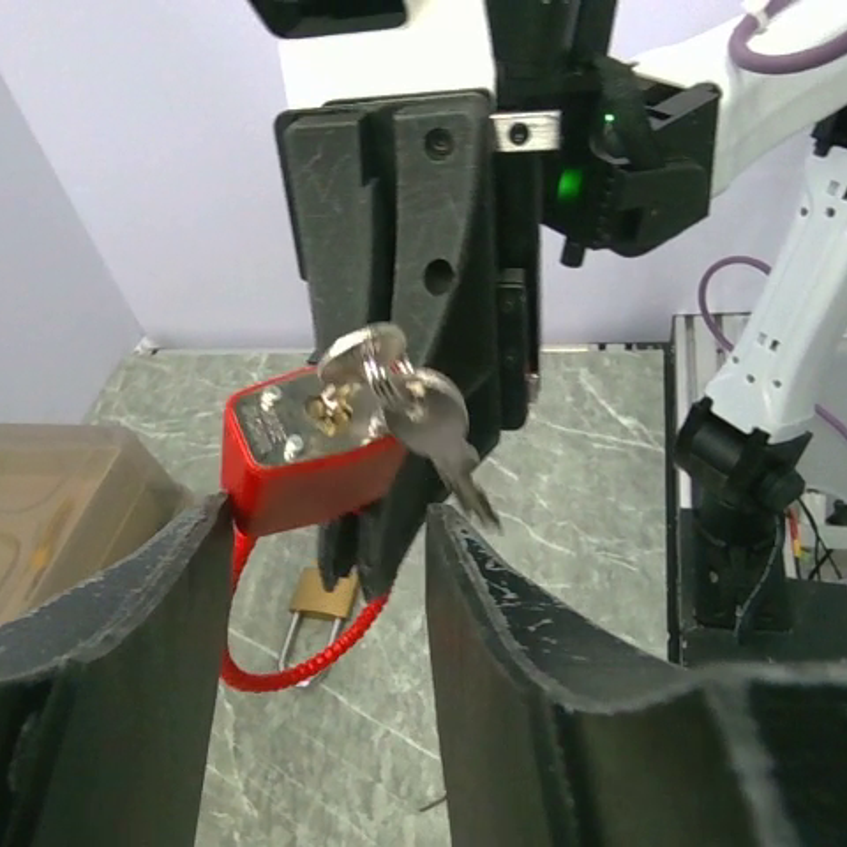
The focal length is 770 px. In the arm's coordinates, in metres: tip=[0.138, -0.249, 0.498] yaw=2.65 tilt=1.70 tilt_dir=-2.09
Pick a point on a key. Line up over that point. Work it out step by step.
Key: at (426, 422)
Going straight down, the gripper lands at: (333, 517)
Error right in the picture ≈ 0.022 m
Error up in the picture ≈ 0.002 m
Picture right, in the arm's axes = (cos(yaw), sin(yaw)) = (cos(2.65), sin(2.65)) = (-0.882, 0.472)
Picture up, in the arm's axes = (-sin(yaw), cos(yaw)) = (-0.472, -0.882)
Move = error right × picture right + error up × picture up = 0.022 × (-0.882, 0.472) + 0.002 × (-0.472, -0.882) = (-0.020, 0.009) m
Target = tip + move = (0.138, -0.249) + (-0.020, 0.009) = (0.118, -0.240) m
Distance to move = √((-0.020)² + 0.009²) = 0.022 m
Lined up already (within 0.02 m)? 0.022 ≥ 0.02, so no
